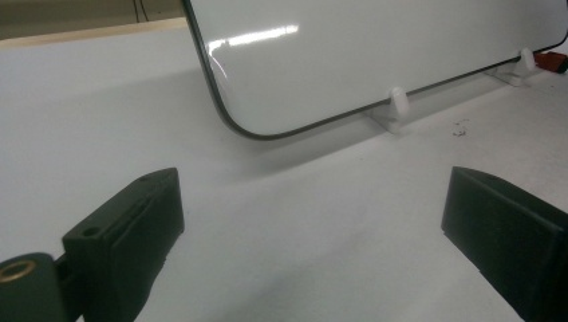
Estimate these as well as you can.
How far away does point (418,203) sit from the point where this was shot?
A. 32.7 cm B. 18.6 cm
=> B
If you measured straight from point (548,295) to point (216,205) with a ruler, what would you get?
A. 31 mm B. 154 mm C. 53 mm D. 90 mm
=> B
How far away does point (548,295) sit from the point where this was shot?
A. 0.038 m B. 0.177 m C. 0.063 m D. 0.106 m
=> C
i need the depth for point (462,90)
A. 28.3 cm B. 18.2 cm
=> A
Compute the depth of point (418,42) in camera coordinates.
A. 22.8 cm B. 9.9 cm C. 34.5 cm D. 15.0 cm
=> A
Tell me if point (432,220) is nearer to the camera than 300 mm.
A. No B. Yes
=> B
